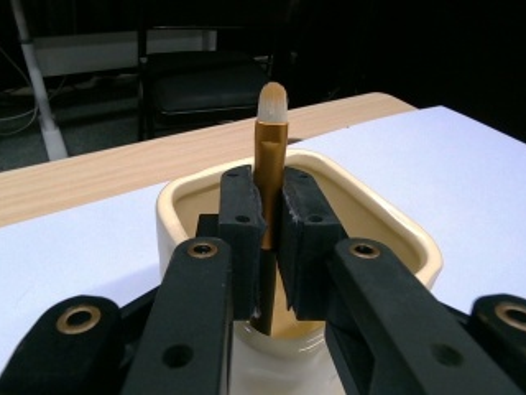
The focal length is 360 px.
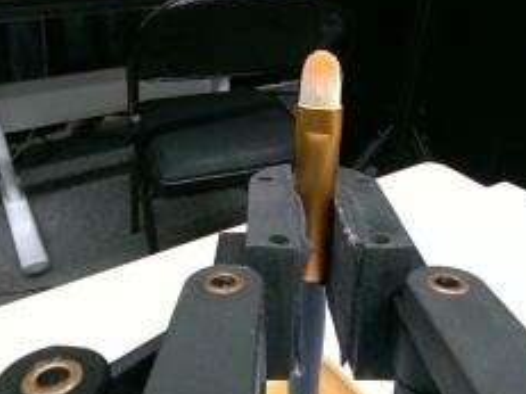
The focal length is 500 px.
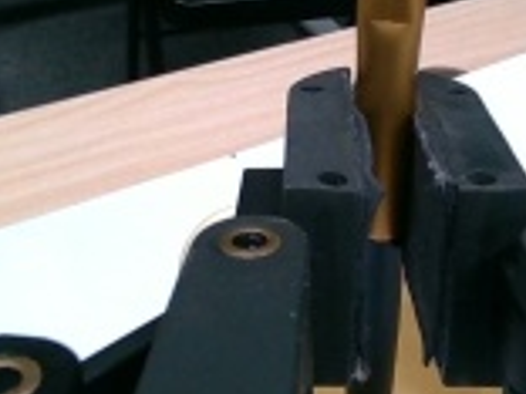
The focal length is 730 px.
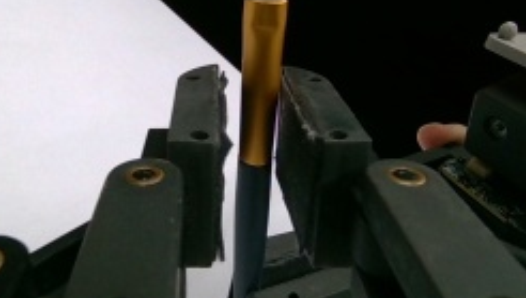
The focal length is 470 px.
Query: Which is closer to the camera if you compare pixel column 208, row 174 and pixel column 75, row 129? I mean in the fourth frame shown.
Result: The nearer one is pixel column 208, row 174.
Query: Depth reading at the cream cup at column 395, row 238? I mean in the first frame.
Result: Roughly 13.6 centimetres.
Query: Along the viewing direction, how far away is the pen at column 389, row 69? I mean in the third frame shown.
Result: Estimated at 10.0 centimetres.
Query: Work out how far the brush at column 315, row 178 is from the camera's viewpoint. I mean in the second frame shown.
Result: About 10.2 centimetres from the camera.
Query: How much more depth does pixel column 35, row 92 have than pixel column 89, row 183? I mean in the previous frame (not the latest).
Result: Roughly 112.4 centimetres farther from the camera.
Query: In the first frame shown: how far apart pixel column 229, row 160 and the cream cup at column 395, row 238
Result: Somewhere around 26.4 centimetres.
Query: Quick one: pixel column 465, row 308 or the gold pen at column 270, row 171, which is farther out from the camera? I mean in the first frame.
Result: Probably pixel column 465, row 308.
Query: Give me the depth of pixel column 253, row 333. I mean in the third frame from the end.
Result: Depth: 6.4 centimetres.
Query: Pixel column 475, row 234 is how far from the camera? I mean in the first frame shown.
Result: Somewhere near 30.9 centimetres.
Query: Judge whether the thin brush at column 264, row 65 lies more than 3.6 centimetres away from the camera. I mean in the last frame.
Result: Yes.
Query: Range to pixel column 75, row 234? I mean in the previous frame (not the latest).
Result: Depth: 30.2 centimetres.
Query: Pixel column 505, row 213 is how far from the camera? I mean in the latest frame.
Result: Close to 17.0 centimetres.
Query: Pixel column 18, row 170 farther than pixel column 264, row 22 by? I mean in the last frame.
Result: 16.1 centimetres.
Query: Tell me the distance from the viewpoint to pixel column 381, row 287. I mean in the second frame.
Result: That's 8.2 centimetres.
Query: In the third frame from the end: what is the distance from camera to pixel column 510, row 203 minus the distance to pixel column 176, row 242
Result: That's about -93.4 centimetres.
